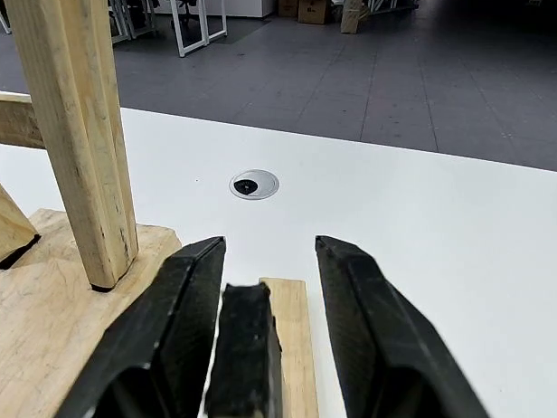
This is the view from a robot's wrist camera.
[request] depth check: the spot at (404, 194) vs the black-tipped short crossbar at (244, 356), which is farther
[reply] The spot at (404, 194).
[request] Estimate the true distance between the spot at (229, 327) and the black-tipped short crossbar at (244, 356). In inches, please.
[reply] 0.3in.
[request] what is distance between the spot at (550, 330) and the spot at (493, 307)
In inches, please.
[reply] 1.7in.
